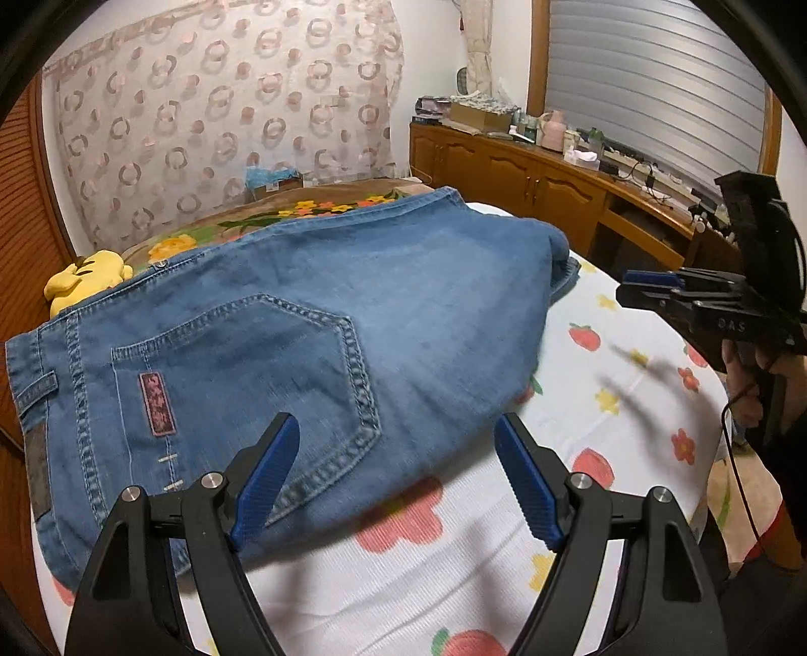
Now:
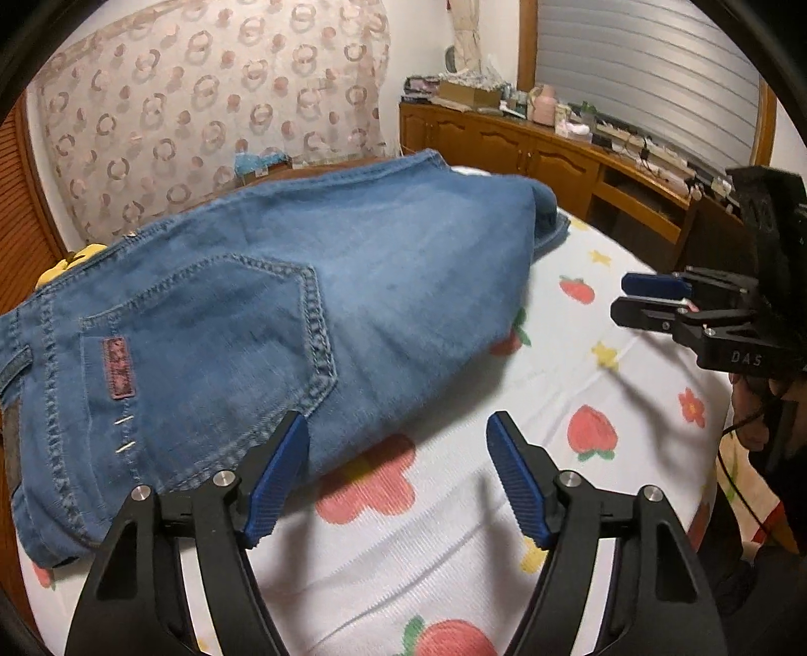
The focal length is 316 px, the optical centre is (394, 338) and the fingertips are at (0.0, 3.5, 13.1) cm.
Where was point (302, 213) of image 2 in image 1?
[330, 254]
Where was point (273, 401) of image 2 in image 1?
[322, 450]
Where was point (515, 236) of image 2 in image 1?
[534, 293]
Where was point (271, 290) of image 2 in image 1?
[309, 338]
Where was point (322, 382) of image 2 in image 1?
[367, 434]
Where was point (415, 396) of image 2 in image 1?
[447, 447]
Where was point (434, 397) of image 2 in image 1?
[462, 447]
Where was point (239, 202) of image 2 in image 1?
[269, 239]
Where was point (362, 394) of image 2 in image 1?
[403, 445]
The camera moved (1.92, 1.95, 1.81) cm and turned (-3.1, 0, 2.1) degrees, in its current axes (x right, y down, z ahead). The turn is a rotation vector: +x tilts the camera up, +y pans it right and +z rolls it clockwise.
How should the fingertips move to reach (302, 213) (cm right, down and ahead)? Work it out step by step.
Match in image 1: (330, 254)
Lens distortion: too large to triangulate
Estimated depth: about 24.6 cm
Right of the camera: about -7.8 cm
Down from the camera: about -10.7 cm
Offset = (right, down, depth) - fingertips = (-7.8, -10.7, 24.6) - (0.0, 3.5, 13.1) = (-7.8, -14.2, 11.5) cm
Between the fingers? no
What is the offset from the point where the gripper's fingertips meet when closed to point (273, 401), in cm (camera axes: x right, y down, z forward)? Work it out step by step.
Match in image 1: (322, 450)
Lens distortion: small
Without the rotation = (322, 450) rotated by (3.1, 0, -2.1) degrees = (327, 434)
Parallax in x = 327 - 273 = 54 px
Pixels from centre = 327 - 394 = -67 px
Depth = (focal length * move right - pixels from centre * move ahead) / parallax = (316 * 1.92 - (-67) * 1.81) / 54 = (606.72 - (-121.27)) / 54 = 727.99 / 54 = 13.5 cm
Right of the camera: about -5.6 cm
Down from the camera: about 2.9 cm
Offset = (right, down, depth) - fingertips = (-5.6, 2.9, 13.5) - (0.0, 3.5, 13.1) = (-5.6, -0.6, 0.4) cm
Between the fingers? no
